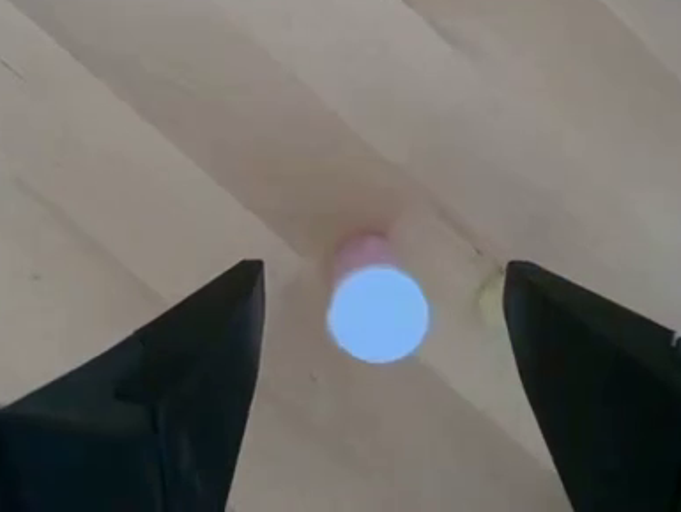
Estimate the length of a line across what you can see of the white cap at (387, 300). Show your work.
Actual size: about 2.7 cm
Edges: (331, 292), (431, 308)
Size in the image = sqrt((431 - 331)^2 + (308 - 292)^2) = 101 px
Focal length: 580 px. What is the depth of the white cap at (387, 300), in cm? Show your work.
Depth = focal length * actual size / size in the image = 580 * 2.7 / 101 = 15.5 cm
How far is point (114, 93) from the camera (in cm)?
21.2
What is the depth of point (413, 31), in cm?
21.0
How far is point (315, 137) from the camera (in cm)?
21.4
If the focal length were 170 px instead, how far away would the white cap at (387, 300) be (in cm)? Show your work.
Depth = focal length * actual size / size in the image = 170 * 2.7 / 101 = 4.5 cm
